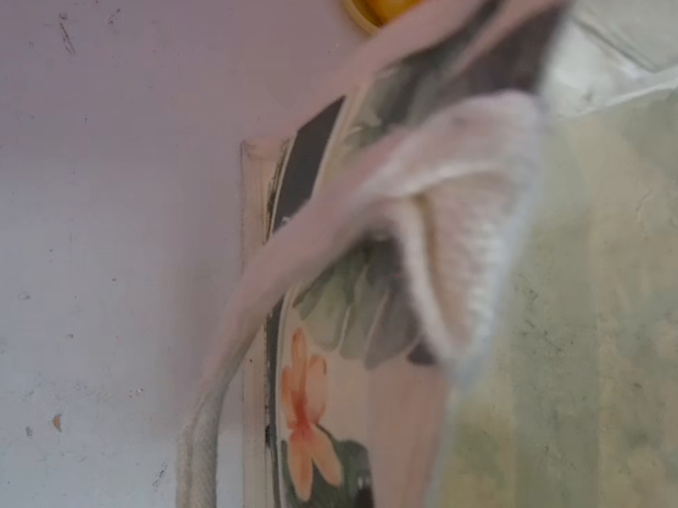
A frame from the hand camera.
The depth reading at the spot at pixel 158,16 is 30.2 cm.
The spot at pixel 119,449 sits 26.7 cm from the camera.
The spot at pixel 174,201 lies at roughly 29.2 cm from the camera.
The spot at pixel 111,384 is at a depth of 27.0 cm.
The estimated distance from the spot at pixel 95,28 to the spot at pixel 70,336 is 16.8 cm.
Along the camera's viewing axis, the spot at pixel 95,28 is 28.9 cm out.
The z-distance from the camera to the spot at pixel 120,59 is 29.2 cm.
